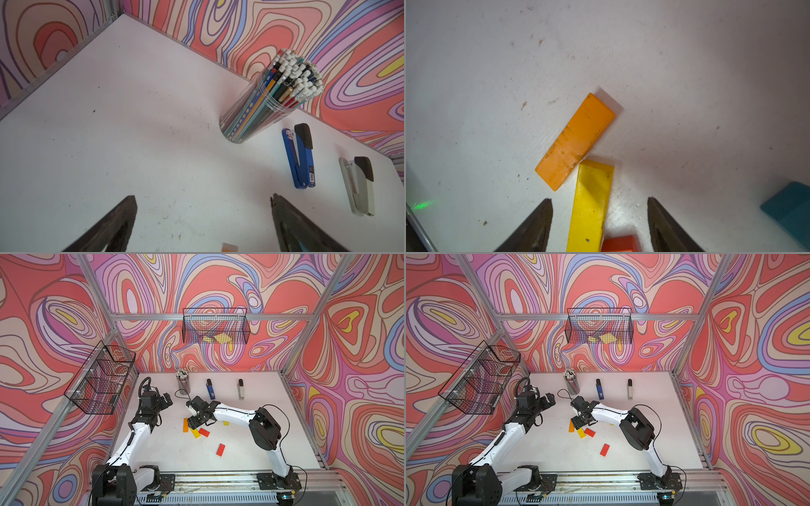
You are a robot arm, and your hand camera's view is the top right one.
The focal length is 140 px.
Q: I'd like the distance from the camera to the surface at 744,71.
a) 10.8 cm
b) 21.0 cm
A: a)
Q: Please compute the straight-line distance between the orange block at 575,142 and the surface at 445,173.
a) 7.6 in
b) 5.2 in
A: a)
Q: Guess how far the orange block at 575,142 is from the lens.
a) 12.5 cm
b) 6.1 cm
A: a)
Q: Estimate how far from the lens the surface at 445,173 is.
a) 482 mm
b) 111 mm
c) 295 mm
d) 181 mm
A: d)
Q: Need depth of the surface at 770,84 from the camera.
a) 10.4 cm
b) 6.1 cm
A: a)
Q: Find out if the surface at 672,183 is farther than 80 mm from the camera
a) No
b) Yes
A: b)
